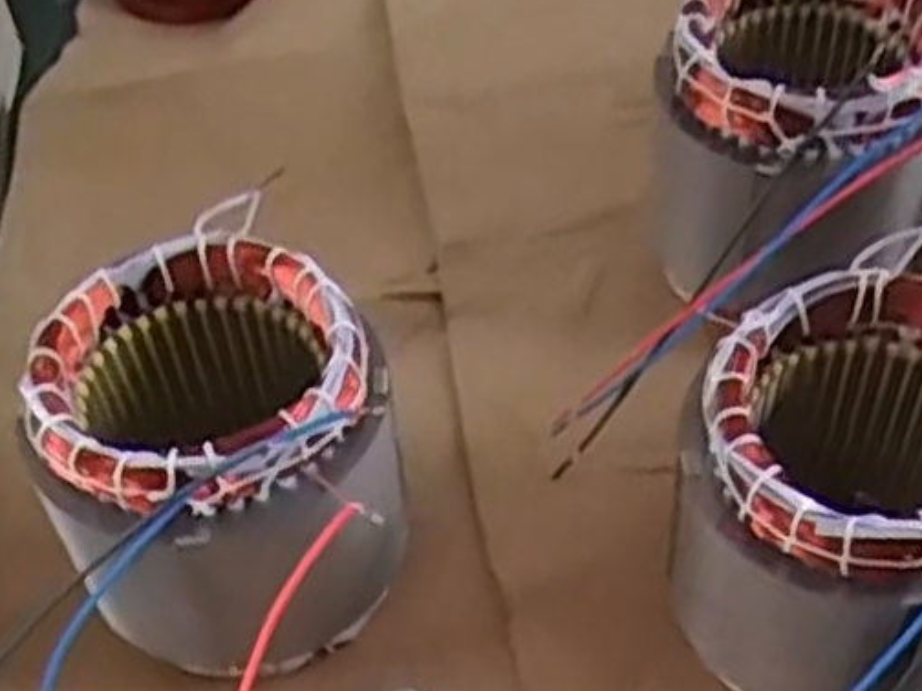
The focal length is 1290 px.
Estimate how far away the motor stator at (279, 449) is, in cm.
58.8
